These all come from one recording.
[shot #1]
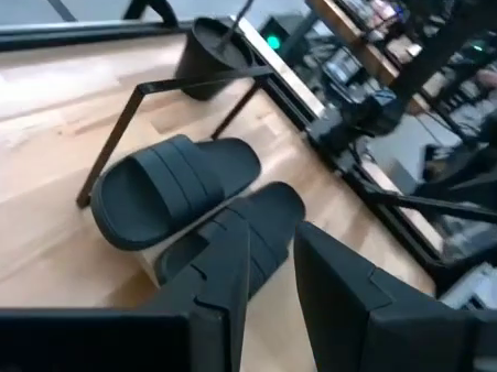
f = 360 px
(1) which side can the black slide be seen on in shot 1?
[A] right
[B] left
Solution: B
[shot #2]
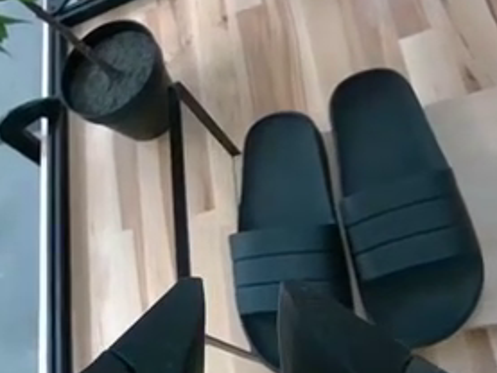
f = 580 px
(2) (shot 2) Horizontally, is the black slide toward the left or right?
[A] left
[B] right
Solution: B
